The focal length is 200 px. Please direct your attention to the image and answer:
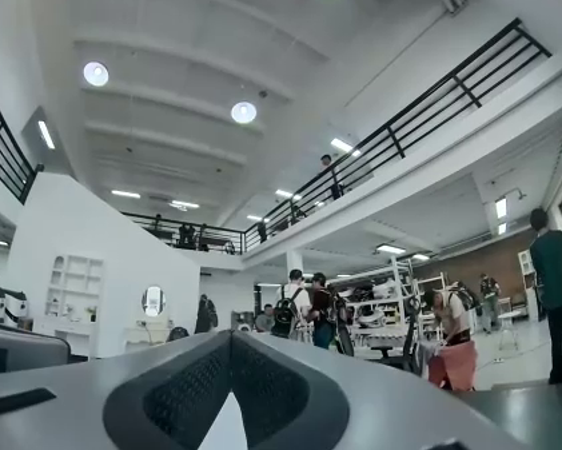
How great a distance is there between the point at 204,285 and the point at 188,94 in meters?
5.26

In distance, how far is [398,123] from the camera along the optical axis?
2.80 m

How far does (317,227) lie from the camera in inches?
140.16

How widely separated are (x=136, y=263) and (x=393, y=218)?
4.69 meters

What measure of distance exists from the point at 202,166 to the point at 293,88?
11.721 ft

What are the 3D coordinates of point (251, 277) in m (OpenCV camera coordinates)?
(-0.966, 1.778, 6.695)

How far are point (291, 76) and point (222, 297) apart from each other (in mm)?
6279

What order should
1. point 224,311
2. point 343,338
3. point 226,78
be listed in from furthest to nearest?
1. point 224,311
2. point 226,78
3. point 343,338

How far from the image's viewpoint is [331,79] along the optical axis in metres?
3.88

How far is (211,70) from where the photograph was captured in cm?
367.6

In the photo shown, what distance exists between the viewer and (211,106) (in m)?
4.44

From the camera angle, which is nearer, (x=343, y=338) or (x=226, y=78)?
(x=343, y=338)

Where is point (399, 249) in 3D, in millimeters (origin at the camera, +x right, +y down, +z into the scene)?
(2808, 529, 4592)

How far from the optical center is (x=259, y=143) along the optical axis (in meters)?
5.87

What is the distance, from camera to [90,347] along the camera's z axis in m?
1.77

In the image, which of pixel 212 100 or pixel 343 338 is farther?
pixel 212 100

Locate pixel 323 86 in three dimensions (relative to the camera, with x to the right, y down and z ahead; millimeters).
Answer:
(1036, -3014, 4052)

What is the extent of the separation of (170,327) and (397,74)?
572.7cm

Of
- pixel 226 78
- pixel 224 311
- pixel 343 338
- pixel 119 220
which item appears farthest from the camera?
pixel 224 311

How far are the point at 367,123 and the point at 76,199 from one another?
536.3 centimetres

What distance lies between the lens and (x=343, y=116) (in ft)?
16.65

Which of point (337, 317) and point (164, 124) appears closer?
point (337, 317)

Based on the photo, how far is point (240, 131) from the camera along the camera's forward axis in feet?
17.56
